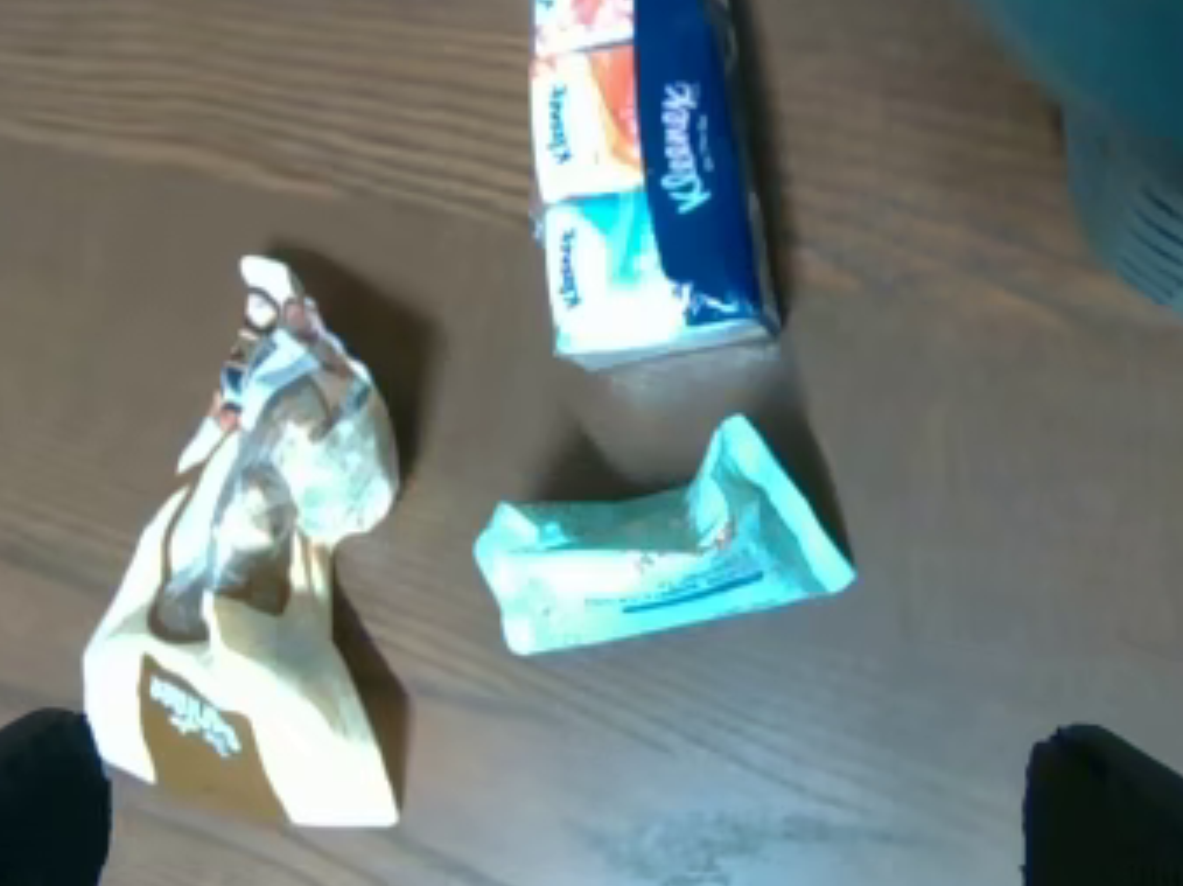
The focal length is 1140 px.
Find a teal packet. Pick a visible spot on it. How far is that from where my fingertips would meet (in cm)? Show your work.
Where the fingertips would meet: at (553, 778), depth ≈ 9.5 cm
Teal packet: at (607, 569), depth ≈ 38.1 cm
Ahead = object depth - fingertip depth = 38.1 - 9.5 = 28.6 cm
Right of the fingertips ≈ 1.5 cm
Down from the fingertips ≈ 3.1 cm
Straight-line distance = sqrt(ahead^2 + right^2 + down^2) = sqrt(28.6^2 + 1.5^2 + 3.1^2) = 28.8 cm
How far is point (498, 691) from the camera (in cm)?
44.0
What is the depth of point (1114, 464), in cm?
38.5
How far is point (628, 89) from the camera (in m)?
0.392
